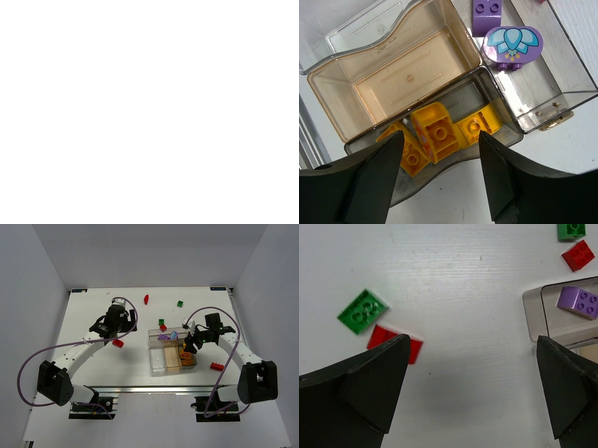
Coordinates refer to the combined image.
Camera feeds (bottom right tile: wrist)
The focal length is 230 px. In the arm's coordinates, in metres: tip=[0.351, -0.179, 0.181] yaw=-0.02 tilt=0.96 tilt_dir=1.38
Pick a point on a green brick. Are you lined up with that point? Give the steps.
Green brick: pixel (363, 311)
Where the gripper would land, going straight down: (448, 333)
Error right in the picture ≈ -0.105 m
Error up in the picture ≈ 0.027 m
Picture right, in the arm's axes = (cos(yaw), sin(yaw)) = (cos(-0.02), sin(-0.02)) = (1.000, -0.020)
Picture up, in the arm's axes = (-sin(yaw), cos(yaw)) = (0.020, 1.000)
Move = error right × picture right + error up × picture up = -0.105 × (1.000, -0.020) + 0.027 × (0.020, 1.000) = (-0.104, 0.029) m
Goal = tip + move = (0.351, -0.179) + (-0.104, 0.029) = (0.247, -0.150) m
Length of the move = √((-0.104)² + 0.029²) = 0.108 m
Lined up (within 0.02 m)? 0.108 ≥ 0.02, so no
